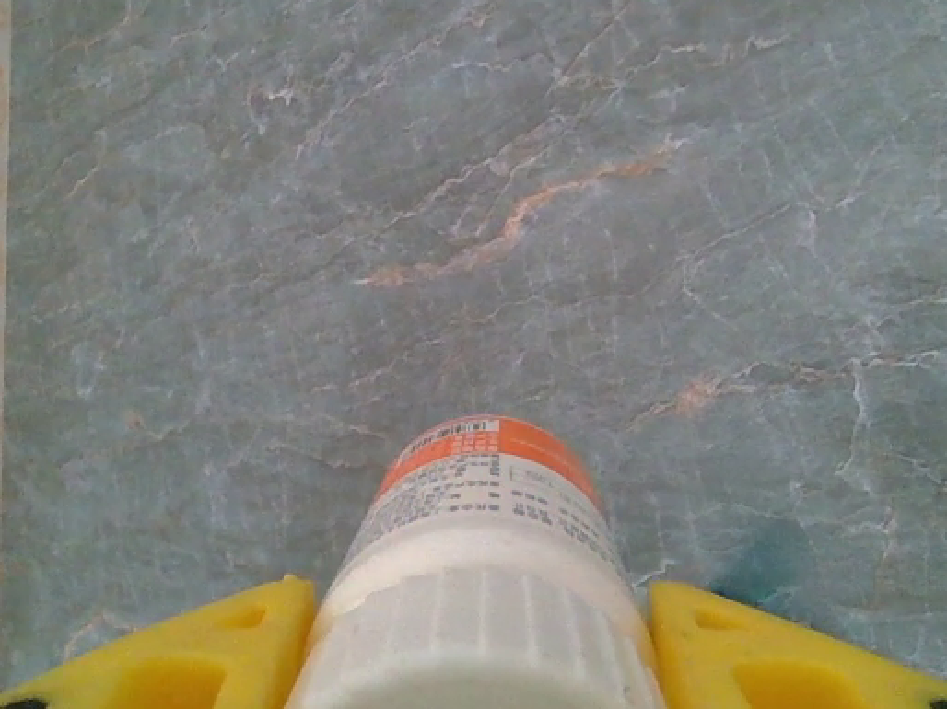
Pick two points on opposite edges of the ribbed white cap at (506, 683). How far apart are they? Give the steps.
Real size ≈ 3.5 cm
Opposite edges: (297, 683), (654, 683)
Size in the image = 654 - 297 = 357 px
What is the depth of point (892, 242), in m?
0.258
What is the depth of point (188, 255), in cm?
45.2
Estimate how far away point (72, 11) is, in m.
0.499
